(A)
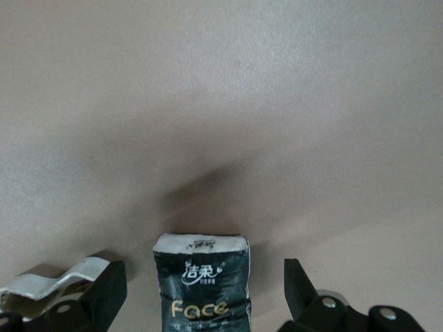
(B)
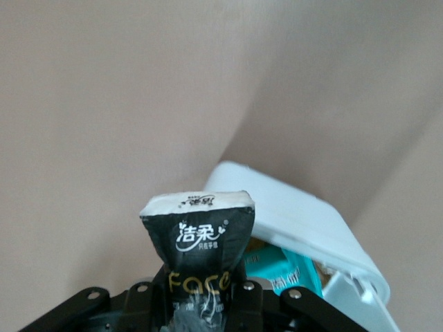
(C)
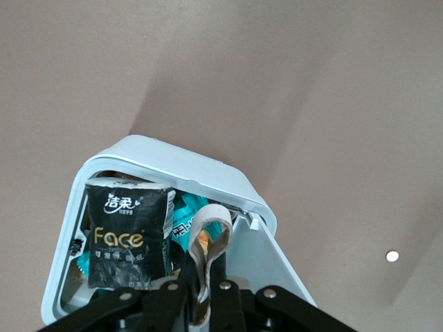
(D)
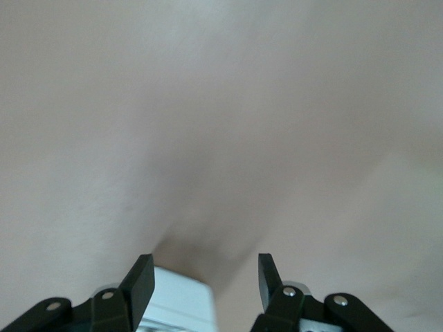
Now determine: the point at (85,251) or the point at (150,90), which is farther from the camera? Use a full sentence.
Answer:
Between the point at (85,251) and the point at (150,90), the one lying at greater depth is the point at (85,251).
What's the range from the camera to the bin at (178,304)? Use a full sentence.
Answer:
In camera coordinates, the bin at (178,304) has a depth of 0.434m.
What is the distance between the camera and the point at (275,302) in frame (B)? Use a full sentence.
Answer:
The camera is separated from the point at (275,302) in frame (B) by 0.112m.
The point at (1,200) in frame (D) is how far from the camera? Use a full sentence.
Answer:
Looking through the camera, the point at (1,200) in frame (D) is about 0.408m away.
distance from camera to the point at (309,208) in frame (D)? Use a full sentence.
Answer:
The distance from the camera to the point at (309,208) in frame (D) is 0.484m.
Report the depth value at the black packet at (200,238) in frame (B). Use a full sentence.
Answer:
The distance from the camera to the black packet at (200,238) in frame (B) is 0.105m.
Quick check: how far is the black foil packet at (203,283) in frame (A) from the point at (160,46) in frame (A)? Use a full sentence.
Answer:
The estimated distance from the point at (160,46) in frame (A) to the black foil packet at (203,283) in frame (A) is 0.132m.
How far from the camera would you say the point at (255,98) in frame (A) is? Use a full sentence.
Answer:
Measured from the camera, the point at (255,98) in frame (A) is 0.152m away.
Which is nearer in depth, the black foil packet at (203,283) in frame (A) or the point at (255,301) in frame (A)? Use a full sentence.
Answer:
Between the black foil packet at (203,283) in frame (A) and the point at (255,301) in frame (A), the lens is nearest to the black foil packet at (203,283) in frame (A).
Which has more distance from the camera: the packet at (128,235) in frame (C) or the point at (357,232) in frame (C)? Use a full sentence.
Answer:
Out of the point at (357,232) in frame (C) and the packet at (128,235) in frame (C), the one further from the camera is the point at (357,232) in frame (C).
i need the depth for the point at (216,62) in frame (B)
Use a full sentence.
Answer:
The distance between the camera and the point at (216,62) in frame (B) comes out to 0.254m.
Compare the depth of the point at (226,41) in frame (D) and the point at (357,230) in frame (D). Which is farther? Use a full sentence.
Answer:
Between the point at (226,41) in frame (D) and the point at (357,230) in frame (D), the more distant from the lens is the point at (357,230) in frame (D).
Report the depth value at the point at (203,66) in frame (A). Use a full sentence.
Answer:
The camera is separated from the point at (203,66) in frame (A) by 0.147m.
